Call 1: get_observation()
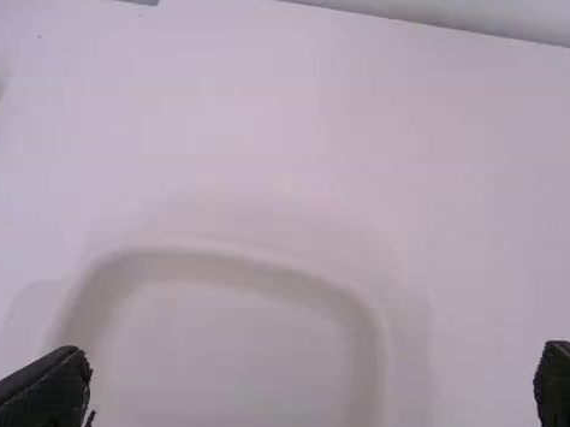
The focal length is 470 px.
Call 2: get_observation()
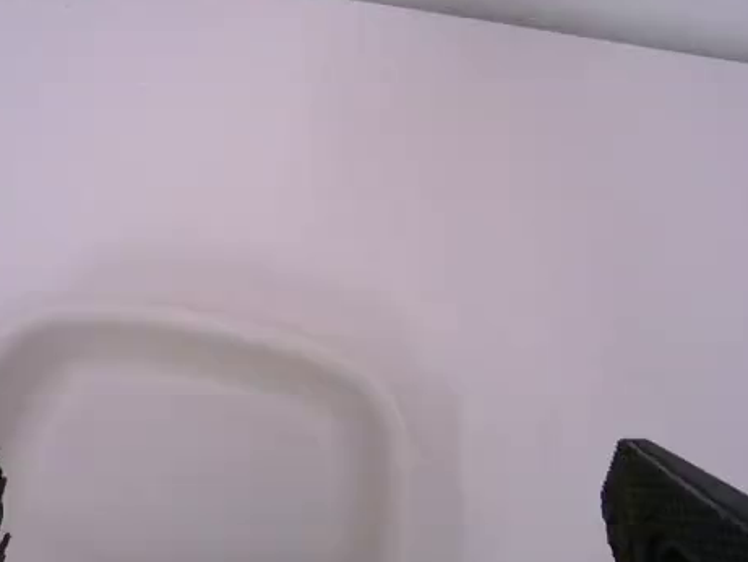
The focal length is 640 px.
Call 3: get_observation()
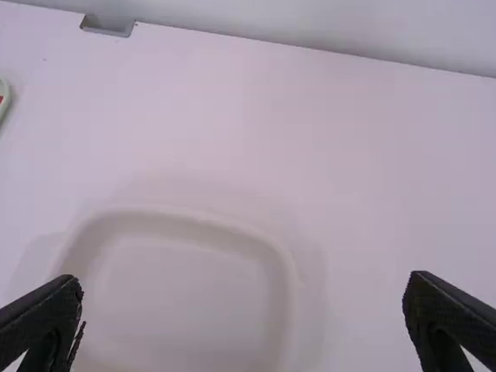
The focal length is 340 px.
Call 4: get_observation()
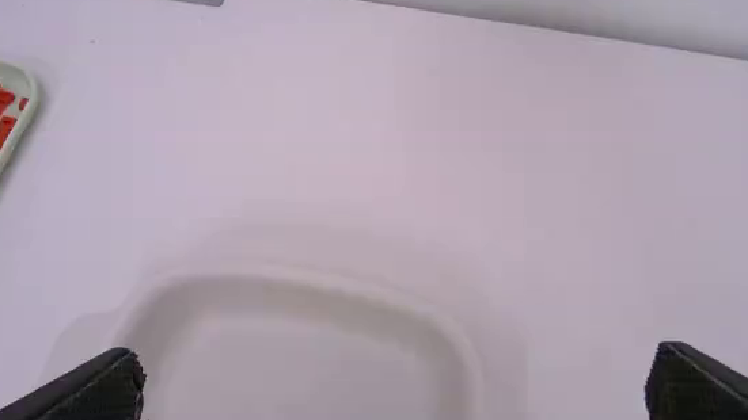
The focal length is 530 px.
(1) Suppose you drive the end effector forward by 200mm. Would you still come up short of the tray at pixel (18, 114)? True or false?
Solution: true
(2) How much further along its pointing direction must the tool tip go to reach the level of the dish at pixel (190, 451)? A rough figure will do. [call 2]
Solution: approximately 155mm
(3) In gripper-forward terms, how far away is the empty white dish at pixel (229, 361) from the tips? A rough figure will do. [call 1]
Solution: approximately 148mm
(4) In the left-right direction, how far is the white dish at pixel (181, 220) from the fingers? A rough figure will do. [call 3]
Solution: left by 55mm
